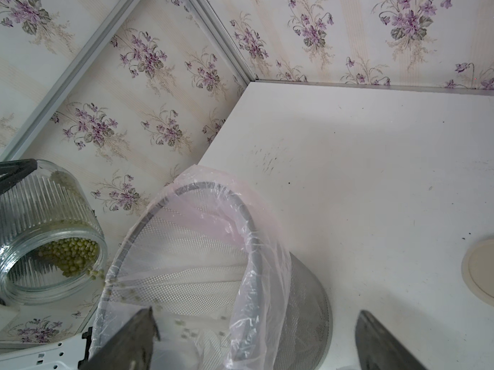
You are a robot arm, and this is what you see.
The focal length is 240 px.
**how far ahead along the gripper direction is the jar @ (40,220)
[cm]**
The approach depth from the fingertips to the jar @ (40,220) is about 10.9cm.

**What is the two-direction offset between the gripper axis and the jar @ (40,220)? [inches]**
Aligning the claw with the jar @ (40,220) in the gripper's own frame takes 7.2in left and 1.1in down.

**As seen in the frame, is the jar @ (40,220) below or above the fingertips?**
The jar @ (40,220) appears above the fingertips in the frame.

